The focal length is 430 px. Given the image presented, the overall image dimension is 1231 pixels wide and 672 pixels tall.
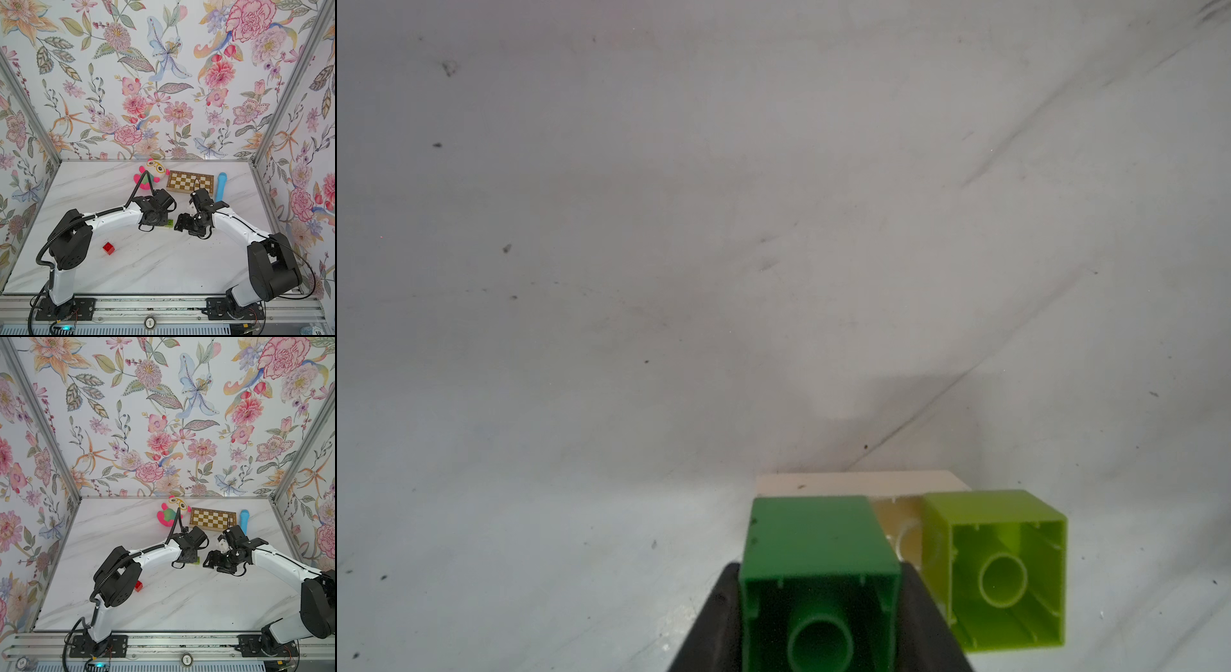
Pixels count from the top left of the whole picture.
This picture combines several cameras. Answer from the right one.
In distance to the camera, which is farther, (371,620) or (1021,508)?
(371,620)

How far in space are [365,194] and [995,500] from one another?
7.76 inches

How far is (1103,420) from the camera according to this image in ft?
0.45

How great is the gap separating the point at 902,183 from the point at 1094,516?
0.12 meters

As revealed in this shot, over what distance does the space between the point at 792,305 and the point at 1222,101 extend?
0.537 feet

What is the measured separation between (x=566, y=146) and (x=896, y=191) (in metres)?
0.10

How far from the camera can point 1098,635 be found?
0.460 feet

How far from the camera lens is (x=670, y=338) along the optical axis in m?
0.14

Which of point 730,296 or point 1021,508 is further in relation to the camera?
point 730,296

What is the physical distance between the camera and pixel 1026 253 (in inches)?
5.41

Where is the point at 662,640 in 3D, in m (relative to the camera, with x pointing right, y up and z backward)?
(-0.038, -0.091, -0.140)

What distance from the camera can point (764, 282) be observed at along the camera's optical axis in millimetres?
138

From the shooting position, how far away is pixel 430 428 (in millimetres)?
139

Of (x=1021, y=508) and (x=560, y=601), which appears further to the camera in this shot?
(x=560, y=601)

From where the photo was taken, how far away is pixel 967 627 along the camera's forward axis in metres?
0.10

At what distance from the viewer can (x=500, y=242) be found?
138 mm

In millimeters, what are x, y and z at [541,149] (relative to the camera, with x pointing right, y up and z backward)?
(-72, 52, -138)
